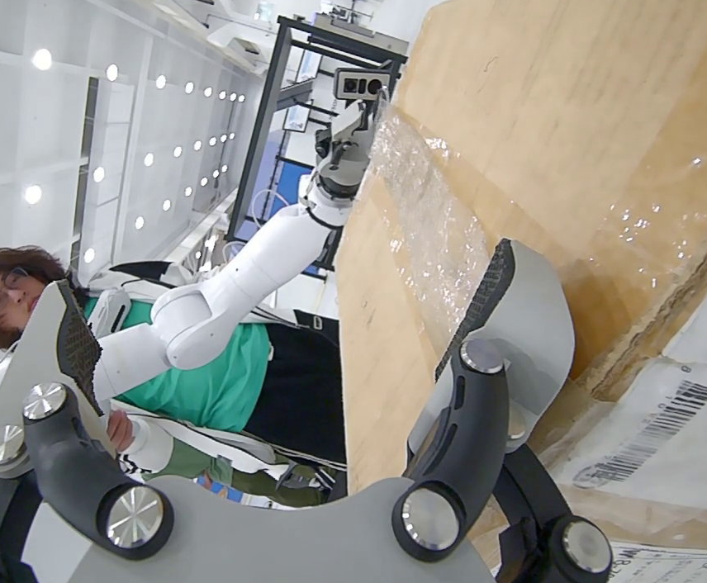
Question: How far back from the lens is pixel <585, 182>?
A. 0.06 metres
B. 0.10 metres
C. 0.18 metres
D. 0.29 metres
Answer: B

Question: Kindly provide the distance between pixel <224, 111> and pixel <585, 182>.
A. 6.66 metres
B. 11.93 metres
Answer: A

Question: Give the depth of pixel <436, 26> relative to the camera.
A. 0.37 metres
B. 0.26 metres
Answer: B

